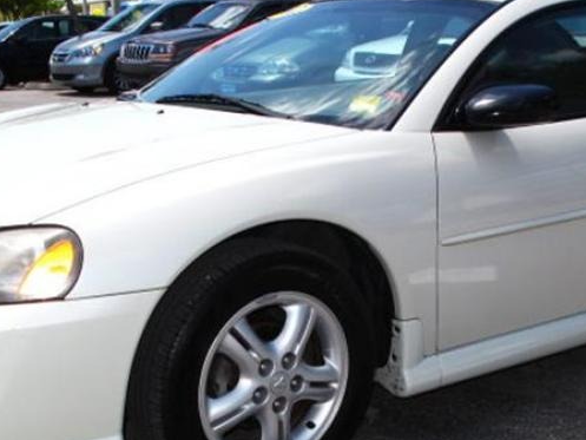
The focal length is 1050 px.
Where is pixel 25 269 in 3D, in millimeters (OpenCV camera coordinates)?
(-639, 119, 2506)

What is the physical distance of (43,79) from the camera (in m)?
22.1

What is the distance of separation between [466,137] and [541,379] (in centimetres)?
118

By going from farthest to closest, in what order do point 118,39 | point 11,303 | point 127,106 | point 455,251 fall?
point 118,39 > point 127,106 > point 455,251 > point 11,303

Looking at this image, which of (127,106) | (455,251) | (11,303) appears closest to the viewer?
(11,303)

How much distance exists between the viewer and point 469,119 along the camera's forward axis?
10.4 ft

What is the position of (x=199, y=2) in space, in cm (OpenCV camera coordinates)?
(-150, -349, 1731)

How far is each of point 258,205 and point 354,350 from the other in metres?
0.54

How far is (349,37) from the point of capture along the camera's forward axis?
3.65 metres

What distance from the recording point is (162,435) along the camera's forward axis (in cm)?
263

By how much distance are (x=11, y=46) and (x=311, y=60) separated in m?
18.9

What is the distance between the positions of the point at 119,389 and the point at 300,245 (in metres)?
0.66

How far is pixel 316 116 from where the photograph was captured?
3.24m

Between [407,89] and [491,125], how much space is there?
0.28m

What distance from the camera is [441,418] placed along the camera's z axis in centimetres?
355

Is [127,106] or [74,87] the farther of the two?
[74,87]

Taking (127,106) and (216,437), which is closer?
(216,437)

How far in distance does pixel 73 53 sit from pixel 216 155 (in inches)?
584

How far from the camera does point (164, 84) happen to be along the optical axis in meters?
3.99

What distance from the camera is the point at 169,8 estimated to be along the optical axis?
17.0 m

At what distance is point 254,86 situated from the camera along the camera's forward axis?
358cm

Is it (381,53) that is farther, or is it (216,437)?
(381,53)

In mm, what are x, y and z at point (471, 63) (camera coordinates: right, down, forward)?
(551, -482, 3281)
